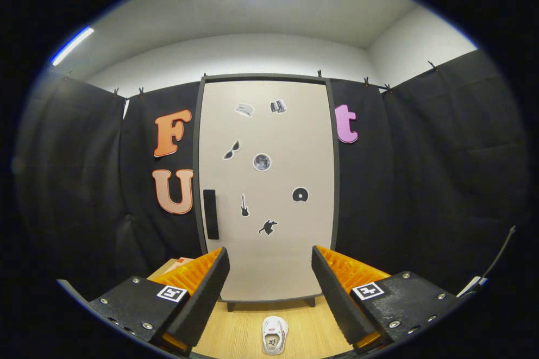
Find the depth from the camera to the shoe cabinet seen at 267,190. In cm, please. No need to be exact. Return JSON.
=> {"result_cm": 42}
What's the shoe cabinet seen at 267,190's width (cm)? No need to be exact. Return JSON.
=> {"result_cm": 34}
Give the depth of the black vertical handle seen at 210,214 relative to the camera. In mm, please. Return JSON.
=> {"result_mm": 393}
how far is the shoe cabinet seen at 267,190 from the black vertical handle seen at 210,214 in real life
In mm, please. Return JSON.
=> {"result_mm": 148}
